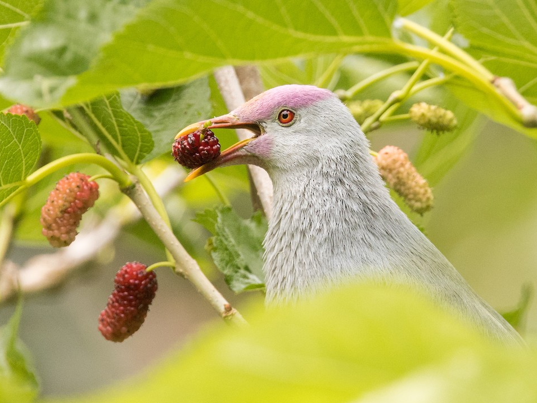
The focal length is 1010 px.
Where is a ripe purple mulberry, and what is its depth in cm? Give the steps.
Location: (127, 302)
Endpoints: (110, 340), (144, 264)
Size in the image = sqrt((144 - 110)**2 + (340 - 264)**2) = 83 px
True size ~ 2.5 cm
Depth = focal length * true size / size in the image = 1010 * 2.5 / 83 = 30.4 cm
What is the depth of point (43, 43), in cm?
24.0
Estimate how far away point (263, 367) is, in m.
0.172
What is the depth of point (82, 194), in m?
0.299
